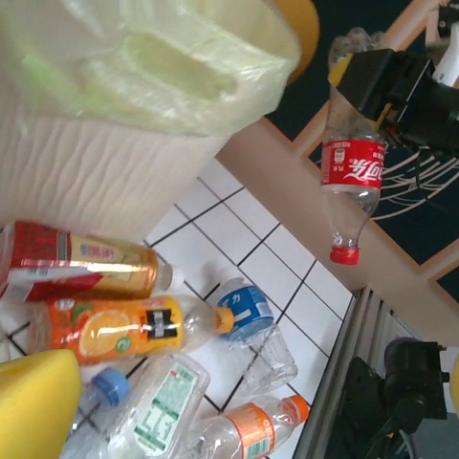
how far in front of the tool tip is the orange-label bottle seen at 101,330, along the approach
18.5 cm
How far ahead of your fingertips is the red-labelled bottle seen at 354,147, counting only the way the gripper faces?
30.0 cm
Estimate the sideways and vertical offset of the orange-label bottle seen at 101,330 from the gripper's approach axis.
left 14.0 cm / down 14.9 cm
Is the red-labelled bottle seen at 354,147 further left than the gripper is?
nope
